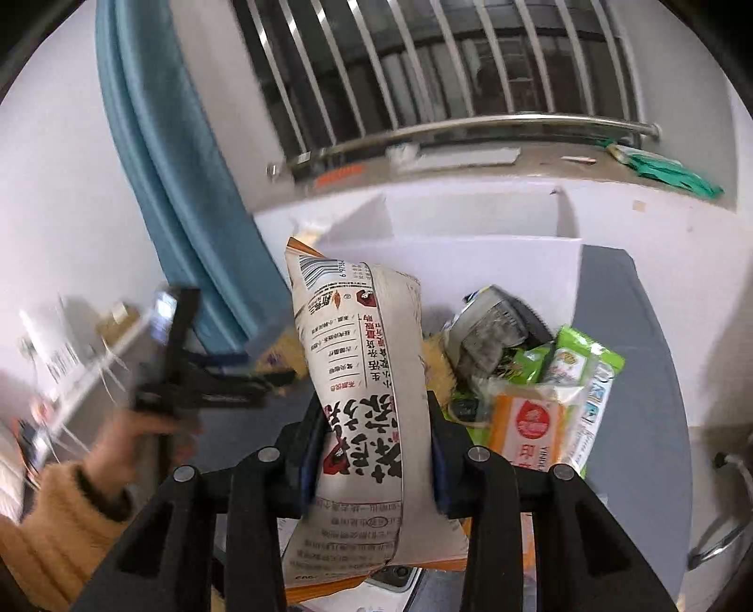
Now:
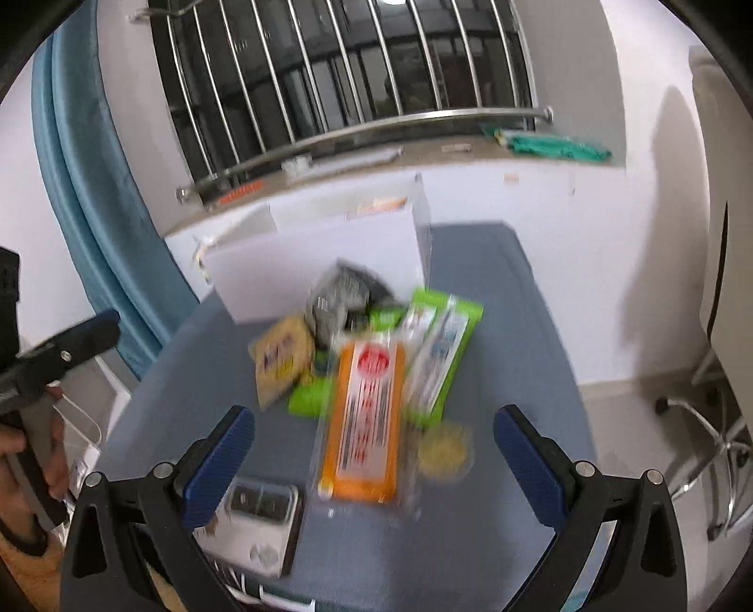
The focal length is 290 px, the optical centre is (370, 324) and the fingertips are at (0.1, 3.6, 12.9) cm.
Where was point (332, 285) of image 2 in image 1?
[485, 318]
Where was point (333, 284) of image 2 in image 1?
[486, 316]
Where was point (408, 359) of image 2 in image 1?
[564, 419]
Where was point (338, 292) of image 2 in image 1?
[492, 327]
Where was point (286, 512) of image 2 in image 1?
[407, 582]
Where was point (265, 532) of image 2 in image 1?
[379, 597]
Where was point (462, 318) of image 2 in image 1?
[608, 372]
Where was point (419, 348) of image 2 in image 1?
[572, 405]
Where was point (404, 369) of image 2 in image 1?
[560, 431]
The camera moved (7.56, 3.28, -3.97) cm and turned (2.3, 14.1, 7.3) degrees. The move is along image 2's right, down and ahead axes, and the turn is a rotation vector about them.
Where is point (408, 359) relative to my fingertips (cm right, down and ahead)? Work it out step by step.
In image 1: (564, 419)
Lens distortion: too large to triangulate
Depth by eye ≈ 26.2 cm
Right of the camera = (x - centre x) · depth / focal length = (408 - 370) · 26.2 / 290 = 3.4 cm
Down from the camera = (y - centre y) · depth / focal length = (359 - 324) · 26.2 / 290 = 3.2 cm
From the fingertips = (right, down, depth) - fingertips = (3.4, 3.2, 26.2) - (0.1, 3.6, 12.9) = (3.3, -0.4, 13.3) cm
Would the fingertips close on that exact spot? no
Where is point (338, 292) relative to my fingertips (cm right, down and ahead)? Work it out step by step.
In image 1: (492, 327)
Lens distortion: too large to triangulate
Depth by eye ≈ 27.8 cm
Right of the camera = (x - centre x) · depth / focal length = (338 - 370) · 27.8 / 290 = -3.1 cm
Down from the camera = (y - centre y) · depth / focal length = (292 - 324) · 27.8 / 290 = -3.1 cm
From the fingertips = (right, down, depth) - fingertips = (-3.1, -3.1, 27.8) - (0.1, 3.6, 12.9) = (-3.2, -6.7, 14.9) cm
Would the fingertips close on that exact spot? no
